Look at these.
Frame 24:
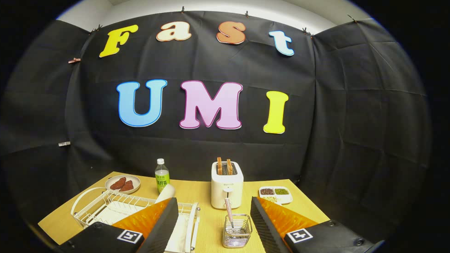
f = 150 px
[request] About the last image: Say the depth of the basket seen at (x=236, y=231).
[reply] Around 361 millimetres
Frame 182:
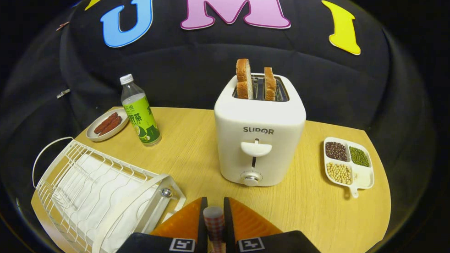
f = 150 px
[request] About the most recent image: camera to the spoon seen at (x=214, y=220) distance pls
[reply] Around 81 millimetres
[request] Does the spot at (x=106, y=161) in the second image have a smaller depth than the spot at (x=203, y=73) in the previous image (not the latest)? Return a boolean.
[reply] True
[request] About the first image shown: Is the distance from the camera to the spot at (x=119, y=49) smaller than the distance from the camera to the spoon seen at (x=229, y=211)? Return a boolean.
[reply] False
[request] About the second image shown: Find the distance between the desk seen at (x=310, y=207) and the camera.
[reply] Around 195 millimetres
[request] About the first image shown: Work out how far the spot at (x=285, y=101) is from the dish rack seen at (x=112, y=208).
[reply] Around 1145 millimetres
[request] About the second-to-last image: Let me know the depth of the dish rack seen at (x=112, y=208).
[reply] Around 383 millimetres
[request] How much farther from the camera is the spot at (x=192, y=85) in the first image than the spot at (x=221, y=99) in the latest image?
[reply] 599 millimetres
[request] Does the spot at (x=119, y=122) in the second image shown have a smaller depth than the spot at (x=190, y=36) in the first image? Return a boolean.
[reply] True
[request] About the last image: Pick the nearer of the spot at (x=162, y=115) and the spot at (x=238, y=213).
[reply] The spot at (x=238, y=213)
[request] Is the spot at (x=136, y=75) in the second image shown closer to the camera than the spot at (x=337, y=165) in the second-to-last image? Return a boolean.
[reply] True
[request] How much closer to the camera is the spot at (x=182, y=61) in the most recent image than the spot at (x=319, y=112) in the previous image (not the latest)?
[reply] 462 millimetres
